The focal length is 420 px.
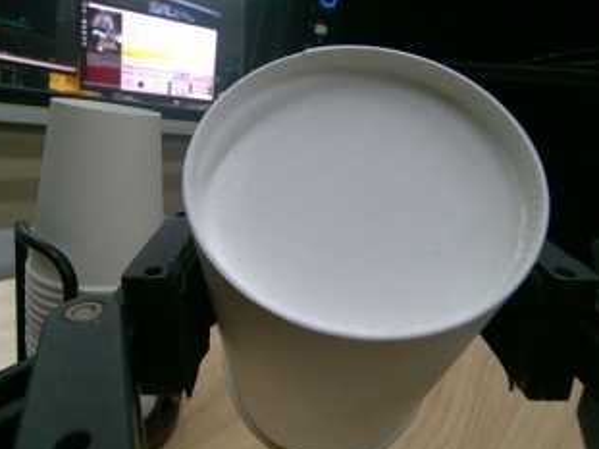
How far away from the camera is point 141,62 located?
5.980 feet

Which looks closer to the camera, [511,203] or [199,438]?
[511,203]

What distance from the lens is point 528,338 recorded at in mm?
78

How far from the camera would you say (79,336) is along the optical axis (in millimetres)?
66

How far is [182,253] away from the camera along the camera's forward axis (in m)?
0.083

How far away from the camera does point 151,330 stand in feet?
0.249

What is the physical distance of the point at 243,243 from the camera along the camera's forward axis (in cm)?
7.4

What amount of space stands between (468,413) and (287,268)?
33.5 centimetres

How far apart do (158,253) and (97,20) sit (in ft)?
6.366

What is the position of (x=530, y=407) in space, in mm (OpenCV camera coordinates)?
(201, 159, 362)

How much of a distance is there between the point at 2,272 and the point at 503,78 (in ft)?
6.504

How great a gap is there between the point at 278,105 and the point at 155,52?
6.609 ft

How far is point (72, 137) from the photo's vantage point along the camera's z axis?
0.197 meters

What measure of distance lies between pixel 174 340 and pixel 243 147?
0.128 ft

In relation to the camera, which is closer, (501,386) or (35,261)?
(35,261)

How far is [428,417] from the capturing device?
0.327 m

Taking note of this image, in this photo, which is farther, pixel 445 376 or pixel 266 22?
pixel 266 22

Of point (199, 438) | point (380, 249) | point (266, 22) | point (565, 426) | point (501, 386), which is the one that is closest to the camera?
point (380, 249)

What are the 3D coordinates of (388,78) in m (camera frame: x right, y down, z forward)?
(0.019, -0.032, 0.091)

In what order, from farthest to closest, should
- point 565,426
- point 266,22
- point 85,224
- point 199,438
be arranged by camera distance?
point 266,22, point 565,426, point 199,438, point 85,224

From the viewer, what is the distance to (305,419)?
0.281 ft

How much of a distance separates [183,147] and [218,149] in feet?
5.732

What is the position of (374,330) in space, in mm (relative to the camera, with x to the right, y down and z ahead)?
(12, 17, 66)
